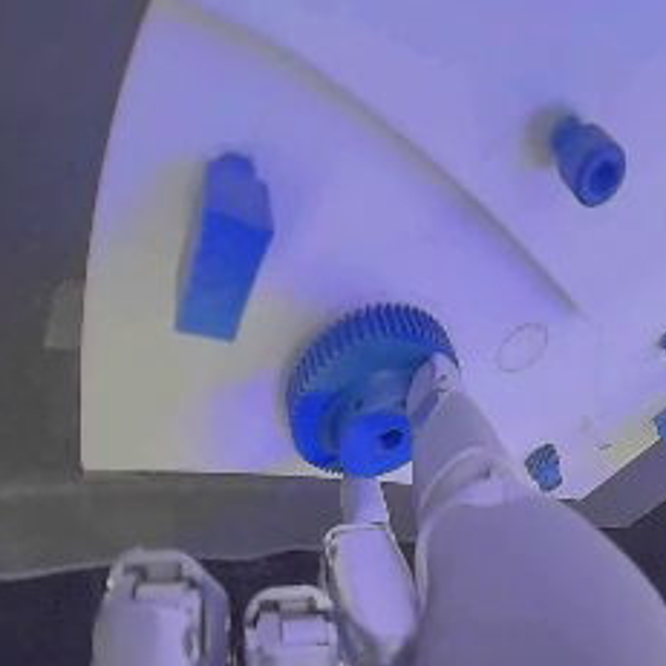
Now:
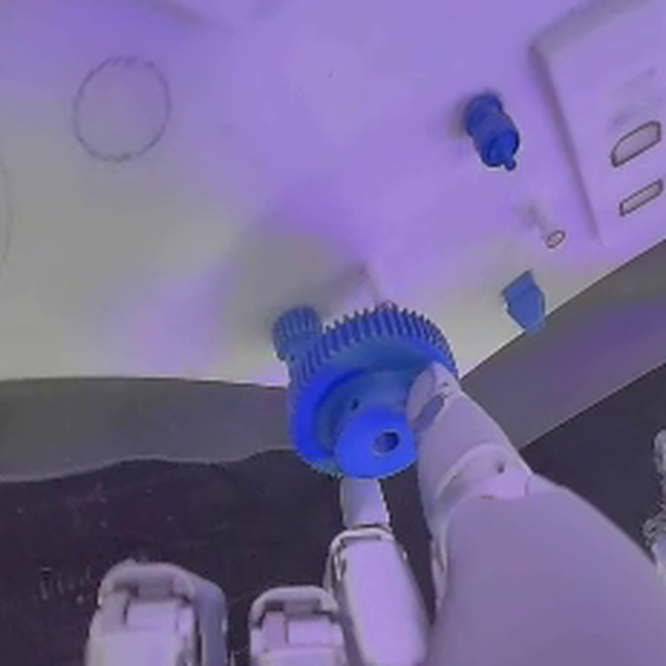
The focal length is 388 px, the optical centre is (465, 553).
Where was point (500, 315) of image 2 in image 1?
[647, 434]
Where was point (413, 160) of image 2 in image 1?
[631, 362]
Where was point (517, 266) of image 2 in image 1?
[665, 403]
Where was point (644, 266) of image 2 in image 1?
out of view
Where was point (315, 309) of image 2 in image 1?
[552, 445]
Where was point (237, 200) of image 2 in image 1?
[546, 390]
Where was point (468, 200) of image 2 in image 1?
[650, 376]
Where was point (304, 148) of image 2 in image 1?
[586, 364]
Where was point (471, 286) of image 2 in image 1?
[636, 420]
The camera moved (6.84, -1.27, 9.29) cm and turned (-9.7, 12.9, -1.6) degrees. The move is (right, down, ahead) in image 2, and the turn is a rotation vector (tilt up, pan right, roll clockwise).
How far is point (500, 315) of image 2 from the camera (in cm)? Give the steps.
Match in image 1: (647, 434)
Lens distortion: too large to triangulate
Estimated depth ~ 22.9 cm
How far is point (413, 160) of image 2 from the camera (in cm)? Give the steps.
Match in image 1: (631, 362)
Lens distortion: too large to triangulate
Estimated depth ~ 10.2 cm
